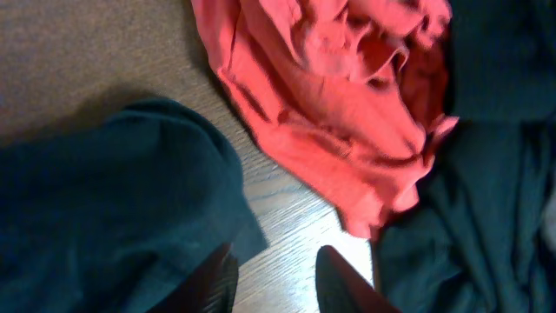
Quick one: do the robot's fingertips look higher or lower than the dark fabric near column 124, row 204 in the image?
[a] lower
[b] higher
a
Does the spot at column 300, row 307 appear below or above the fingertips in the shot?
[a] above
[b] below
b
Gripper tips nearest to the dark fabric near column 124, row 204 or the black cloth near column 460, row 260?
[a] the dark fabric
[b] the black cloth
a
